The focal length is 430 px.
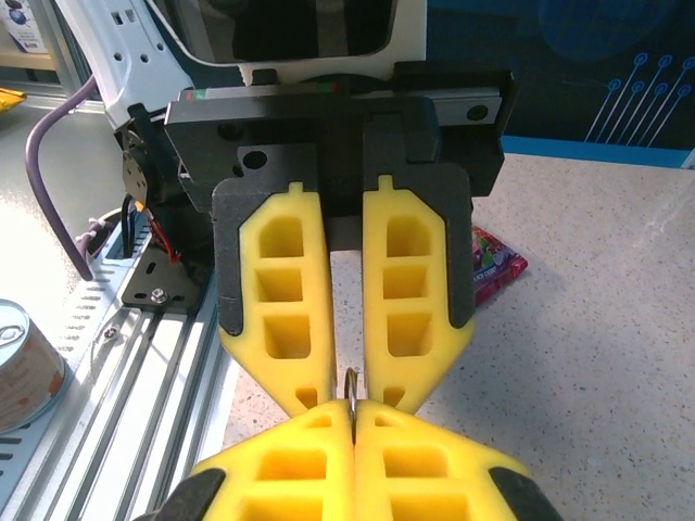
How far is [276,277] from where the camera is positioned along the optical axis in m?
0.102

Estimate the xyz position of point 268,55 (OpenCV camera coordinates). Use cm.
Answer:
(-1.8, -4.6, 9.2)

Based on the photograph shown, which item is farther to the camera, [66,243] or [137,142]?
[66,243]

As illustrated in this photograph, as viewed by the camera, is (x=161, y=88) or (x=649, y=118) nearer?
(x=161, y=88)

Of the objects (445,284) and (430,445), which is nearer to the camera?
(430,445)

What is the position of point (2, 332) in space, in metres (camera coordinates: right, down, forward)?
(-0.235, 0.046, 0.285)

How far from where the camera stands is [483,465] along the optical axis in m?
0.064

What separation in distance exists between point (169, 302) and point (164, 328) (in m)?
0.024

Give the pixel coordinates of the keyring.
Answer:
[351,380]

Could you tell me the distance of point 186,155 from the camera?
0.383ft

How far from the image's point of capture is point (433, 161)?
0.107m

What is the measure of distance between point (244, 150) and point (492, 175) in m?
0.076

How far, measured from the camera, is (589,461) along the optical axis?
1.055ft

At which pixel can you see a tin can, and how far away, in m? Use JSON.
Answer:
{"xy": [22, 375], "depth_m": 0.282}

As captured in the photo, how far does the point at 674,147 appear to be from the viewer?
0.722 m

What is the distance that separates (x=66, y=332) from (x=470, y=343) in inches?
14.01

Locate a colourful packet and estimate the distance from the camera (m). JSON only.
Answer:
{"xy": [494, 261], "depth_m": 0.432}

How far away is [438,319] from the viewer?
99mm

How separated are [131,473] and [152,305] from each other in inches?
5.63

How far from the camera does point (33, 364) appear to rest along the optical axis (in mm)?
290
